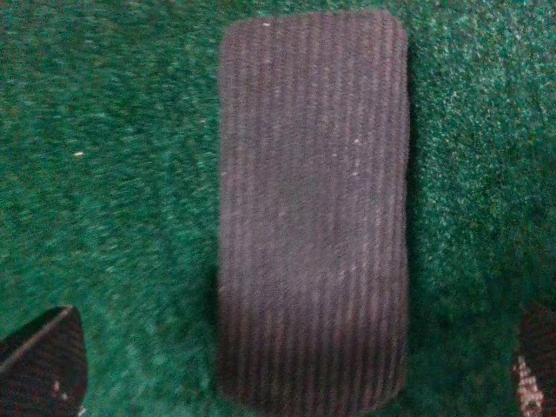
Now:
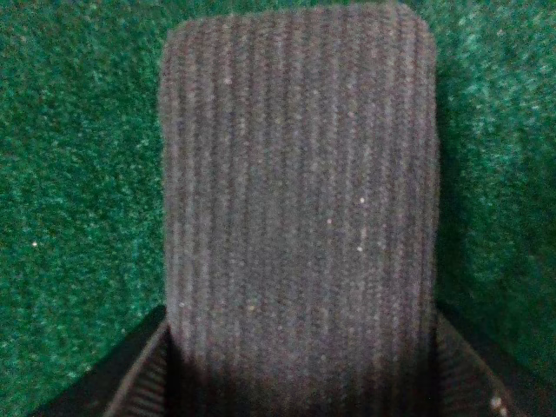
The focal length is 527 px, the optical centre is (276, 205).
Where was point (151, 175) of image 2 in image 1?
[180, 95]
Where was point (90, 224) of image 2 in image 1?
[126, 138]
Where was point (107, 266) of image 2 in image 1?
[141, 175]
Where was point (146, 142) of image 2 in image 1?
[175, 65]
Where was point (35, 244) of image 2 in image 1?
[77, 155]
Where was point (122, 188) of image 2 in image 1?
[154, 106]
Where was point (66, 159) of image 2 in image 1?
[104, 79]
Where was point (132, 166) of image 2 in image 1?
[162, 86]
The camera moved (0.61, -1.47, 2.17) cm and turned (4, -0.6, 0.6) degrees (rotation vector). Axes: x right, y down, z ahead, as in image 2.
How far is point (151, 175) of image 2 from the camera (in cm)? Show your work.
In image 1: (180, 95)
Lens distortion: small
With the camera's turn undone = (180, 95) rotated by (-4, 0.6, -0.6) degrees = (186, 134)
Parallax in y = 134 − 175 = -41 px
Pixels from centre = 134 − 205 = -71 px
Depth = (focal length × move down − pixels from centre × move ahead) / parallax = (527 × (-1.47) − (-71) × 2.17) / (-41) = (-774.69 − (-154.07)) / (-41) = -620.62 / (-41) = 15.1 cm
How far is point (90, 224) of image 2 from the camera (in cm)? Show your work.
In image 1: (126, 138)
Lens distortion: small
With the camera's turn undone = (126, 138) rotated by (-4, 0.6, -0.6) degrees = (132, 177)
Parallax in y = 177 − 224 = -47 px
Pixels from centre = 177 − 205 = -28 px
Depth = (focal length × move down − pixels from centre × move ahead) / parallax = (527 × (-1.47) − (-28) × 2.17) / (-47) = (-774.69 − (-60.76)) / (-47) = -713.93 / (-47) = 15.2 cm
